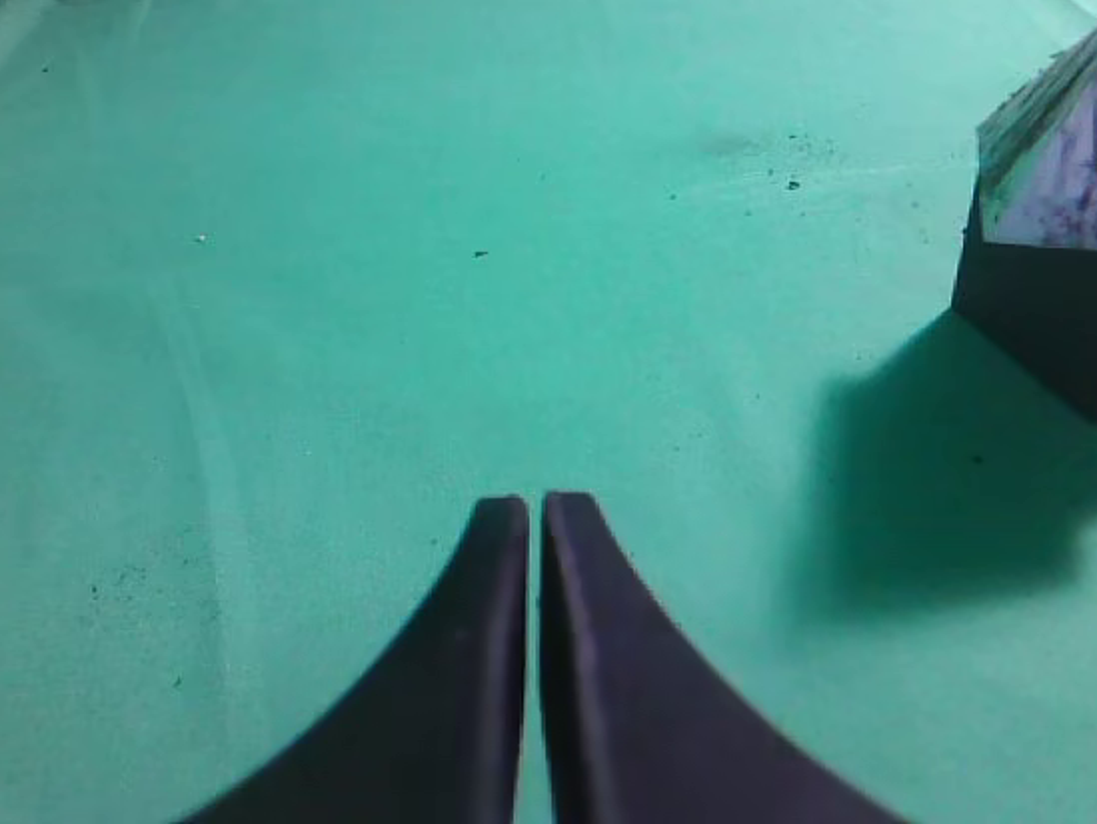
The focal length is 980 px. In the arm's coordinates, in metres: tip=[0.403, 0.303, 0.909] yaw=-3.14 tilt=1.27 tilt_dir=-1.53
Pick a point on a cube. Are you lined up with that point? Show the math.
Cube: at (1070, 321)
Going straight down, the gripper lands: below the picture
Offset right in the picture ≈ 0.142 m
Offset up in the picture ≈ 0.144 m
Picture right, in the arm's axes = (cos(yaw), sin(yaw)) = (cos(-3.14), sin(-3.14)) = (-1.000, -0.002)
Picture up, in the arm's axes = (-sin(yaw), cos(yaw)) = (0.002, -1.000)
Move = offset right × picture right + offset up × picture up = 0.142 × (-1.000, -0.002) + 0.144 × (0.002, -1.000) = (-0.142, -0.144) m
New position = tip + move = (0.403, 0.303) + (-0.142, -0.144) = (0.261, 0.159) m
Distance to move = √((-0.142)² + (-0.144)²) = 0.202 m
Lined up (within 0.02 m)? 0.202 ≥ 0.02, so no
